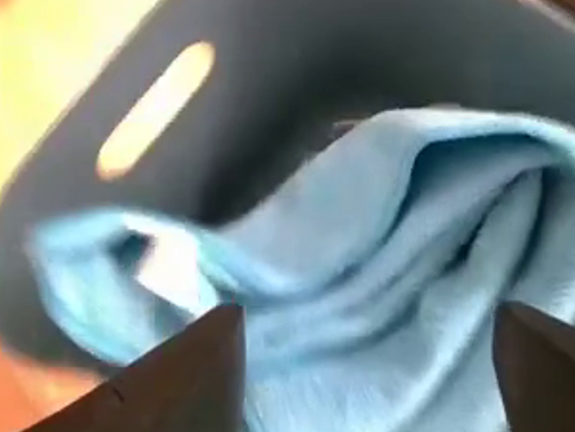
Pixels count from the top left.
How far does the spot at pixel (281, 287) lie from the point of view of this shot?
20.7 centimetres

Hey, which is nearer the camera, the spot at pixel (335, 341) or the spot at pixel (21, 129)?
the spot at pixel (335, 341)

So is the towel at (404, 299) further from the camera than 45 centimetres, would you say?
no

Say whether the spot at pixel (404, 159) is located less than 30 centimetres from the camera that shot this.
yes

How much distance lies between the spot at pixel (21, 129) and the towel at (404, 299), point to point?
26.5 centimetres

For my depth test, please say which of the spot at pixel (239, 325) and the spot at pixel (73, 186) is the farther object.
the spot at pixel (73, 186)

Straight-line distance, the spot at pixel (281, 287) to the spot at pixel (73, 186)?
7.8 centimetres

